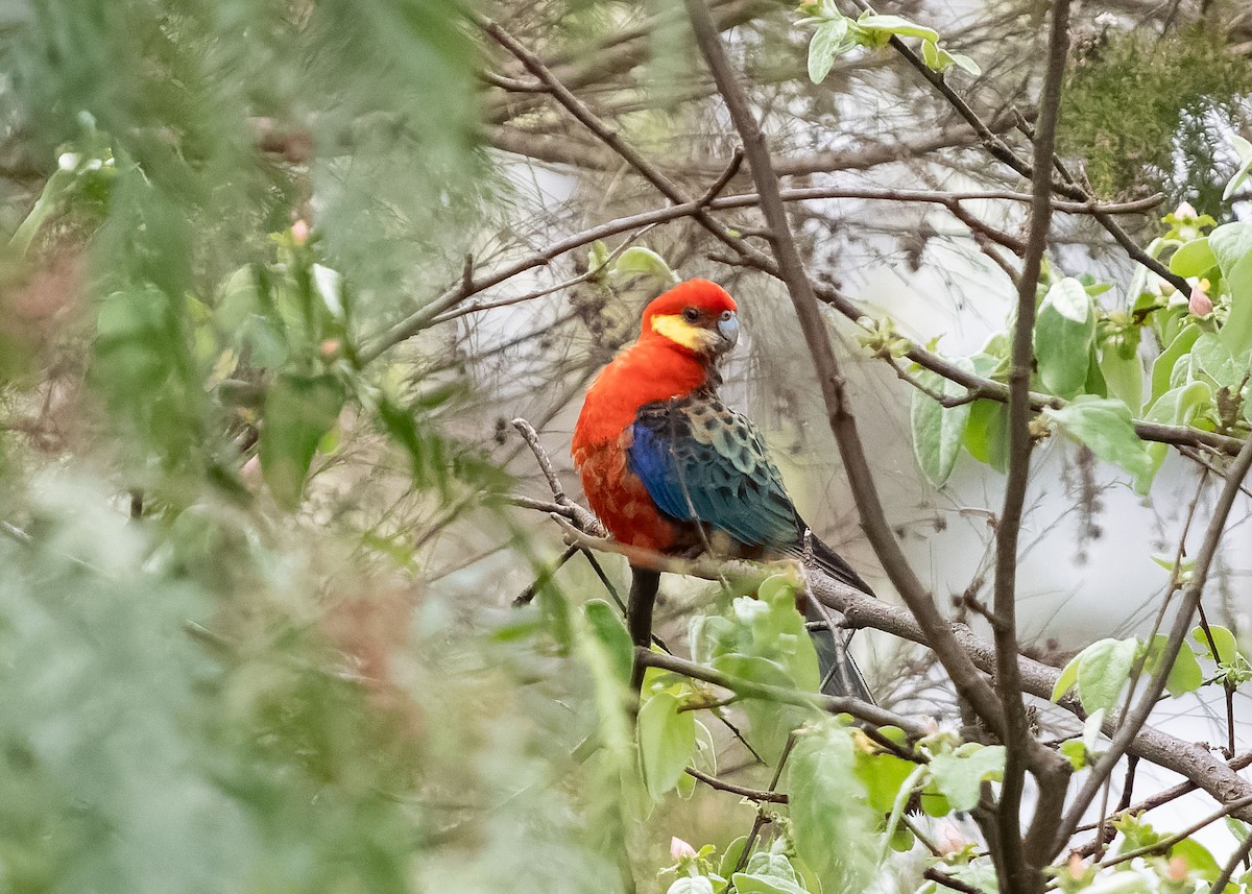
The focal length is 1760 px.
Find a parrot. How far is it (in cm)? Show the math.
Location: (691, 467)
Opposite edges: (643, 317), (826, 693)
Span in pixels = sqrt((826 - 643)**2 + (693 - 317)**2) = 418 px
Physical span ~ 23.5 cm
Distance = focal length * physical span / span in pixels = 1760 * 23.5 / 418 = 98.9 cm
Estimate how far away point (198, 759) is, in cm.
39.3
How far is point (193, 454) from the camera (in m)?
0.404
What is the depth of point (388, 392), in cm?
41.4
